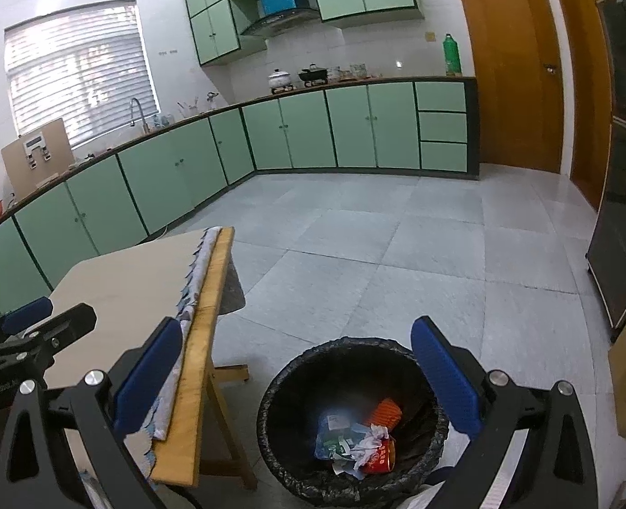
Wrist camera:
<question>Could you estimate how far the point at column 361, row 290 is from the camera?</question>
<answer>Somewhere near 110 cm.</answer>
<question>Could you estimate how far the point at column 178, row 158 is from the camera?</question>
<answer>Somewhere near 192 cm.</answer>
<question>Could you estimate how far the point at column 408, row 98 is from the camera?</question>
<answer>Somewhere near 167 cm.</answer>
<question>Could you estimate how far the point at column 350, row 162 is from the camera?</question>
<answer>Somewhere near 221 cm.</answer>
<question>Could you estimate how far the point at column 325, row 150 is from the camera?</question>
<answer>Somewhere near 225 cm.</answer>
<question>Could you estimate how far the point at column 412, row 358 is from the camera?</question>
<answer>Somewhere near 48 cm.</answer>
